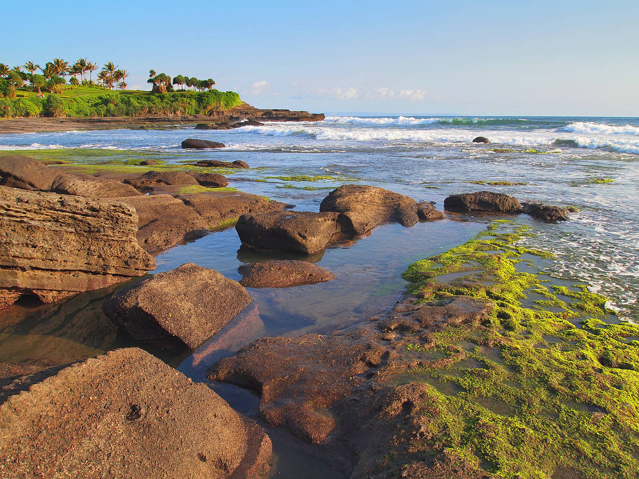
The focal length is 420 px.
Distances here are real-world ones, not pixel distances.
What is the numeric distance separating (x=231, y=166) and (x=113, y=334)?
15.7 meters

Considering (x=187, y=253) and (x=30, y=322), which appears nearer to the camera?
(x=30, y=322)

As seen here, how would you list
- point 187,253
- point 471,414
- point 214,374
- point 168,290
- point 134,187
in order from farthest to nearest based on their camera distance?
1. point 134,187
2. point 187,253
3. point 168,290
4. point 214,374
5. point 471,414

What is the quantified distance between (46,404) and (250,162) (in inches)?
815

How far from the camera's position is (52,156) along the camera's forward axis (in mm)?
21844

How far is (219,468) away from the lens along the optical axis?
2.94m

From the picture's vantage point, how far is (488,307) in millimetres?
5145

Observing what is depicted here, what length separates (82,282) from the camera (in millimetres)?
6215

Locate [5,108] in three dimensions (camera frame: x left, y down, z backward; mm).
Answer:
(43325, -18066, -57625)

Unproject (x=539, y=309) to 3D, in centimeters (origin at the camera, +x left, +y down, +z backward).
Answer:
(-285, 90, -542)

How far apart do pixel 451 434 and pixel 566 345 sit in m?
2.24

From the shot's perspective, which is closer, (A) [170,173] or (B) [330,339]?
(B) [330,339]

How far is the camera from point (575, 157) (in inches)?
948

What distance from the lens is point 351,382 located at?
3773 mm

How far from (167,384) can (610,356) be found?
423 centimetres

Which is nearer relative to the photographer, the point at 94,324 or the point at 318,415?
the point at 318,415

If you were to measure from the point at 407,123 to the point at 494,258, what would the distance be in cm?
6466

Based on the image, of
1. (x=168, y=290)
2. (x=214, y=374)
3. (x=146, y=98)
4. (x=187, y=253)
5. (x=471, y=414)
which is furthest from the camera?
(x=146, y=98)

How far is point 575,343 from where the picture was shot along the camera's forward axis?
14.8 ft

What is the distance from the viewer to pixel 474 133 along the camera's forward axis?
44500 millimetres

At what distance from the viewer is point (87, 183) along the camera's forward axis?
10094 mm

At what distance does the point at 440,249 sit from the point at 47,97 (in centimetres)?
7664

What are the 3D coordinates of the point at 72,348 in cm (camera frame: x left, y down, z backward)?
(285, 125, -483)
